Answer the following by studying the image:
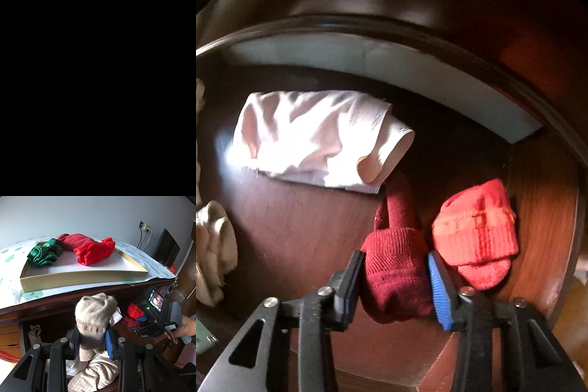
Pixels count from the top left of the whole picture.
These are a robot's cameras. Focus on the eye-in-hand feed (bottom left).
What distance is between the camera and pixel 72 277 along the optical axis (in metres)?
0.153

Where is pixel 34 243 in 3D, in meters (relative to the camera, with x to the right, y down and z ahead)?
(-0.316, -0.265, 0.337)

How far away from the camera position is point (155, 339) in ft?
0.956

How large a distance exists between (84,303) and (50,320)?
0.212 meters

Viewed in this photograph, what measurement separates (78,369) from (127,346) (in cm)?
15.9

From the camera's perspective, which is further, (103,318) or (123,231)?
(123,231)

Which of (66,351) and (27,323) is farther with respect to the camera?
(27,323)

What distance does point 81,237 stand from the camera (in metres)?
0.268

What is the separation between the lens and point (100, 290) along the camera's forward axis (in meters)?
0.181

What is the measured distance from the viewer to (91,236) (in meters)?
0.618

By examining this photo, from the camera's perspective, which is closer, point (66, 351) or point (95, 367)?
point (66, 351)

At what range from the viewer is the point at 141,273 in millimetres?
228

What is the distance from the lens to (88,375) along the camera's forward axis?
136 mm

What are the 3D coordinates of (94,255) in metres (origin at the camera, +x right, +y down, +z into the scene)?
(-0.008, -0.099, 0.221)

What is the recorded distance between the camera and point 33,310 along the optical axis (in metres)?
0.123

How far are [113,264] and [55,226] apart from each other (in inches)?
20.28

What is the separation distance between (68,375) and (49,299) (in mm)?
169
